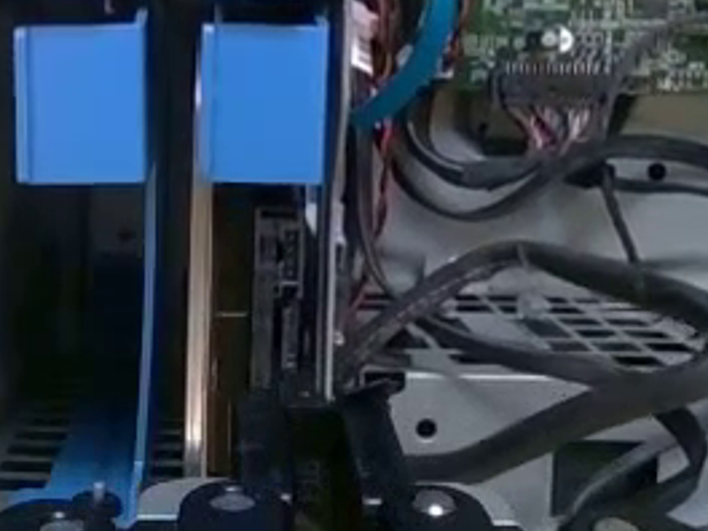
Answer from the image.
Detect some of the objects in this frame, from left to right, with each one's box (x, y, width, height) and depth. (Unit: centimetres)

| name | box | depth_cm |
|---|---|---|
| black cable | [397, 94, 142, 96] | 31.2 |
| black cable | [397, 148, 185, 75] | 30.9 |

